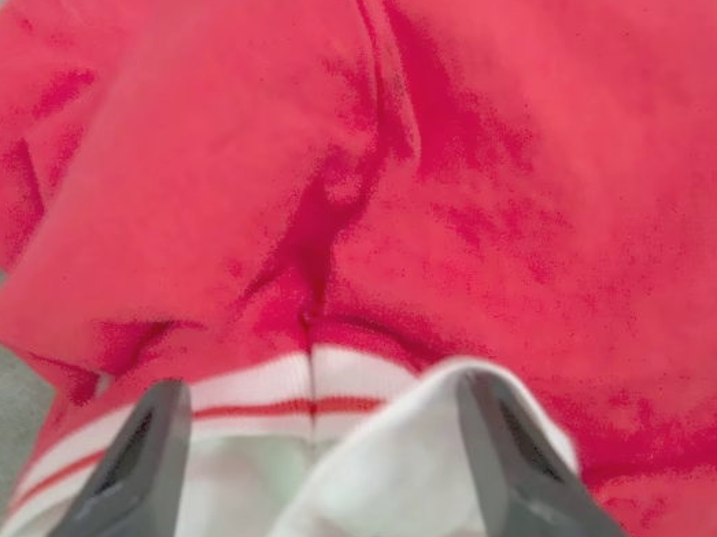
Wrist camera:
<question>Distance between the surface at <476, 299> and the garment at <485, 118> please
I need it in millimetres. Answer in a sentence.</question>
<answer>The surface at <476, 299> and the garment at <485, 118> sit about 33 mm from each other.</answer>
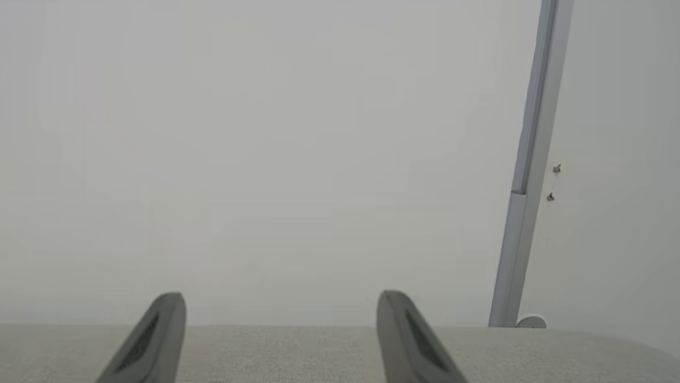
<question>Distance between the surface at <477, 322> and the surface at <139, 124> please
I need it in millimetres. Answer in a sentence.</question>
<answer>The surface at <477, 322> and the surface at <139, 124> sit about 515 mm from each other.</answer>
